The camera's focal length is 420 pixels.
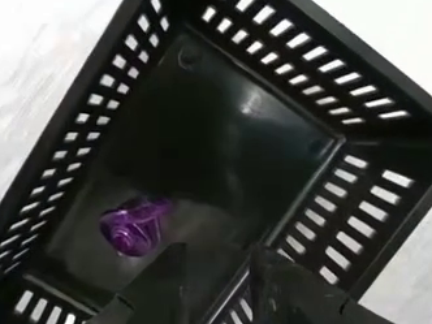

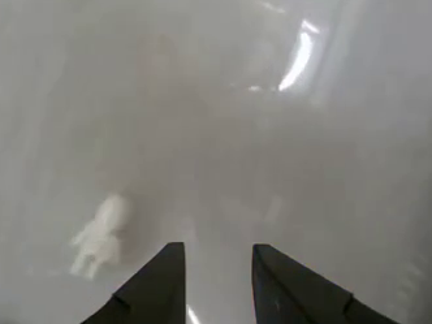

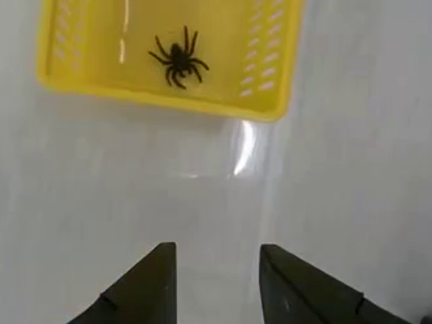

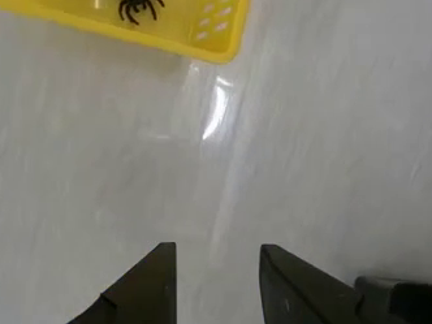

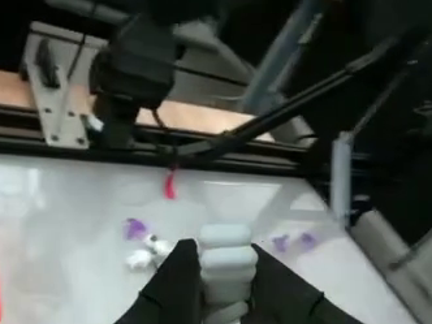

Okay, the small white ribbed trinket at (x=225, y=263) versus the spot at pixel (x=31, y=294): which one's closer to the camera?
The small white ribbed trinket at (x=225, y=263)
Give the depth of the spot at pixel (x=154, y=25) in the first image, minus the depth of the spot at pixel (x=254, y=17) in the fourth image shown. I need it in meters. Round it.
-0.11m
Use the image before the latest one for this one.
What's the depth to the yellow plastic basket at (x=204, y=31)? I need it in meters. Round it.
Roughly 0.22m
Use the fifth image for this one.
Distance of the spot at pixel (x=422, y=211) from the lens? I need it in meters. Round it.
Roughly 2.45m
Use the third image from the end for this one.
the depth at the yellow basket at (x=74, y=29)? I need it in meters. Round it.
Roughly 0.21m
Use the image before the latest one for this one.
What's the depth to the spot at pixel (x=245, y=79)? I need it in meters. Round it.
Roughly 0.25m
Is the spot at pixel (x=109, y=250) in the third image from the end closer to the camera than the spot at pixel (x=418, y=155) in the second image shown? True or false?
False
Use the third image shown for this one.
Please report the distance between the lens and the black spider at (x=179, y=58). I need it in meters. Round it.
Roughly 0.24m
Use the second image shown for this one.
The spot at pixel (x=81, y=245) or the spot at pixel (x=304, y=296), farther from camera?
The spot at pixel (x=81, y=245)
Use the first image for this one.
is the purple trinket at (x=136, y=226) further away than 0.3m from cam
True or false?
False
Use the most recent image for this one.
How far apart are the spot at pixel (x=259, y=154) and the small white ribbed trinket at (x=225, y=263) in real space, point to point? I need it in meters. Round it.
Roughly 0.64m
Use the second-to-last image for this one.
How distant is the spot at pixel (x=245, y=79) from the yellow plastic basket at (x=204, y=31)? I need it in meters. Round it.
Roughly 0.04m
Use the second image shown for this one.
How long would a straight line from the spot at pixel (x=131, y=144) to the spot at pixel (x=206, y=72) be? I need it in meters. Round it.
Roughly 0.04m
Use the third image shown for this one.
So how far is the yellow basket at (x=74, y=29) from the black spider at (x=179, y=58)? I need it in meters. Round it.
Roughly 0.06m
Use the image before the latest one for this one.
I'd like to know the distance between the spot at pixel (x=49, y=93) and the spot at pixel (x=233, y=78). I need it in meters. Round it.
Roughly 0.10m
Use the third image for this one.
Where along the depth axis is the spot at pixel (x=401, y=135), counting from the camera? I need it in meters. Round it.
Roughly 0.27m
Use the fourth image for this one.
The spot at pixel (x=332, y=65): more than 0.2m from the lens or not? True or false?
True
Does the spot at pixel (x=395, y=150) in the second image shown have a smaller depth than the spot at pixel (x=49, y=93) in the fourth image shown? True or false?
True
